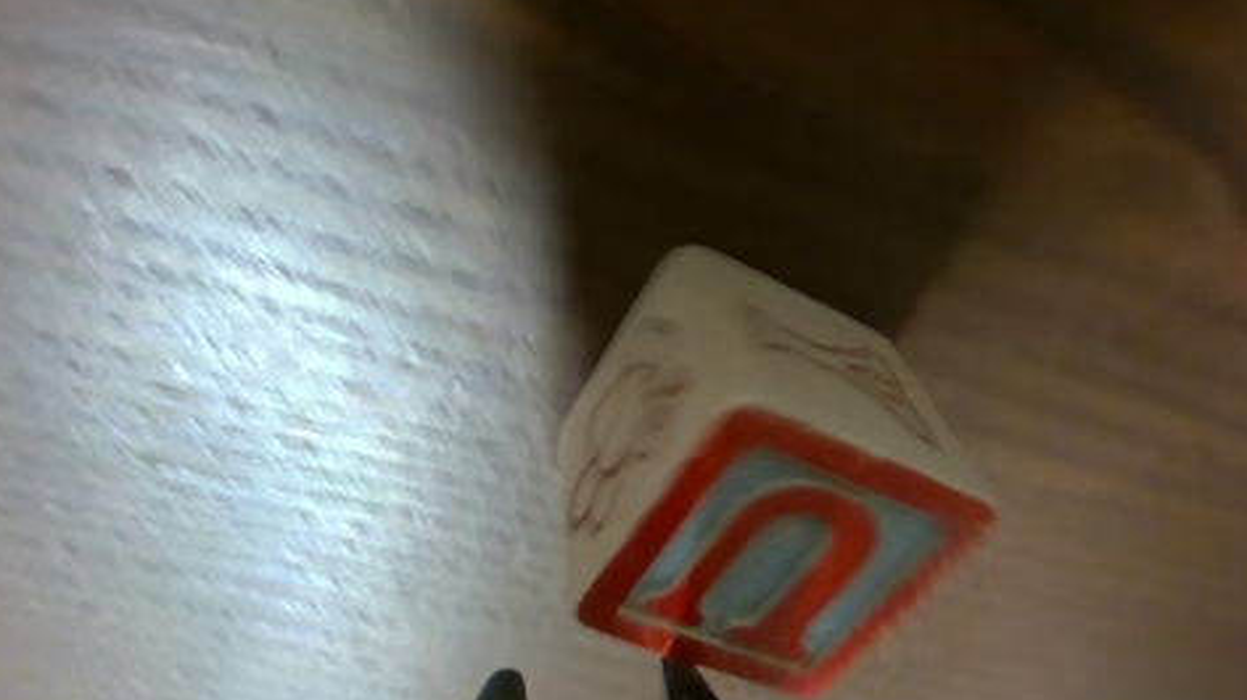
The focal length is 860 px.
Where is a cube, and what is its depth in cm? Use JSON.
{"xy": [780, 500], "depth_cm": 7.4}
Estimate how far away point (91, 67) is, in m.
0.080
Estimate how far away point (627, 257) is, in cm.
9.3
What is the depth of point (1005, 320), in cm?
10.0
